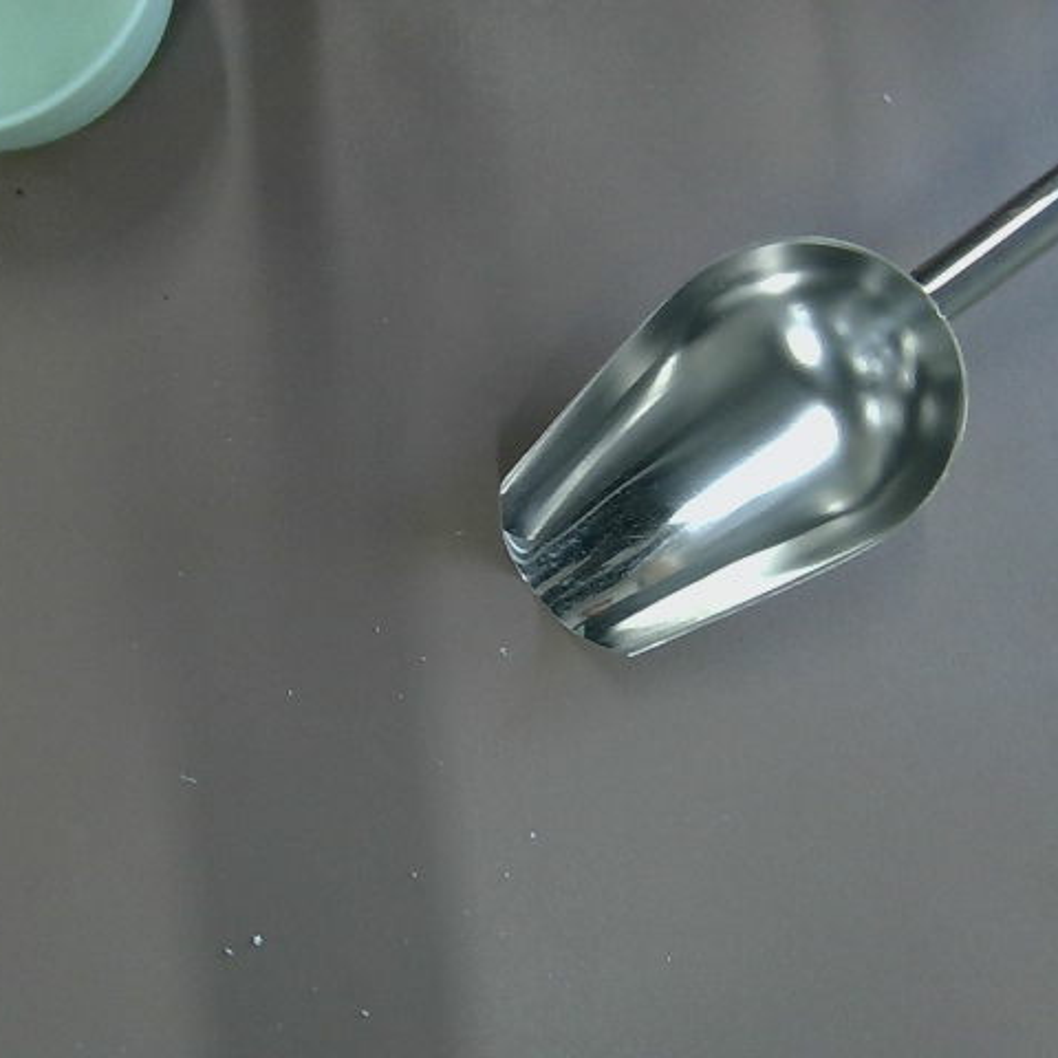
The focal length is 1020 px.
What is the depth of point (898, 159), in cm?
34.0
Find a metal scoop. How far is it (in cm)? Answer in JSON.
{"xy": [748, 441], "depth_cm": 32.1}
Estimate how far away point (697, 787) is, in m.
0.343
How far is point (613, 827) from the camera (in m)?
0.345
